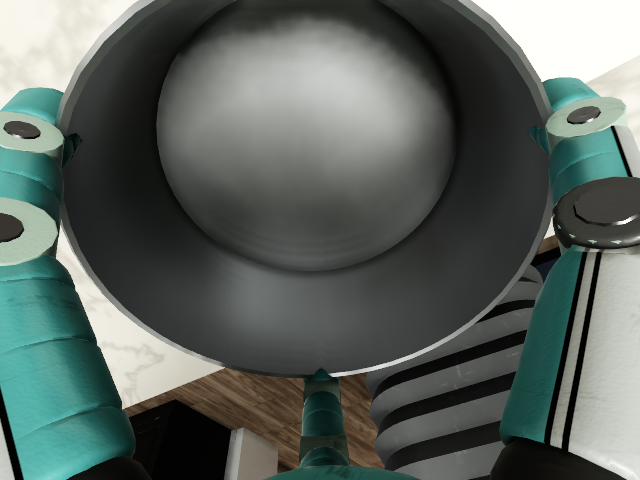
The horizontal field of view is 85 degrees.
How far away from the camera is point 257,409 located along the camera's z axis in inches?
90.84

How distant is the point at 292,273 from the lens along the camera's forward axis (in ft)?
0.703

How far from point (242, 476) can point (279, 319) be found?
259.4cm

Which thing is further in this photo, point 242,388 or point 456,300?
point 242,388

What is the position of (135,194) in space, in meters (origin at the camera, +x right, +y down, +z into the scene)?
(-0.078, -0.019, 0.148)

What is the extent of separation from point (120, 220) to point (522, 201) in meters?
0.151

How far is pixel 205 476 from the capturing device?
2.137 metres

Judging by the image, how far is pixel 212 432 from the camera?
2326 millimetres

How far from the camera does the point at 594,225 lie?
0.064 metres

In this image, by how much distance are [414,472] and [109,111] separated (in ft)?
1.464

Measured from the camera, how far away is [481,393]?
40.8cm

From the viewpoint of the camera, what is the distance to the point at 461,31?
0.311 ft

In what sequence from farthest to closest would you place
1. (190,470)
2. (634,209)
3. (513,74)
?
(190,470) → (513,74) → (634,209)

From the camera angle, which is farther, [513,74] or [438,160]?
[438,160]

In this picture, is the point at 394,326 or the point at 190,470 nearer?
the point at 394,326

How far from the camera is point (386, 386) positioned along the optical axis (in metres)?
0.481

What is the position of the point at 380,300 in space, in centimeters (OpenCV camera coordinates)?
(3.3, 3.3, 18.8)

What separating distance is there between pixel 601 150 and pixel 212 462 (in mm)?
2691

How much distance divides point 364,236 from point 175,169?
0.349ft

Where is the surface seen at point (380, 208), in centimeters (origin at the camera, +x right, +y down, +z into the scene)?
(3.3, -1.7, 19.0)

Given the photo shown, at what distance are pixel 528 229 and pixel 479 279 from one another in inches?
1.29

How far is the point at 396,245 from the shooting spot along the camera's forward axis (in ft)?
0.673

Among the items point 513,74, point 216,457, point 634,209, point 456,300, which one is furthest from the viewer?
point 216,457
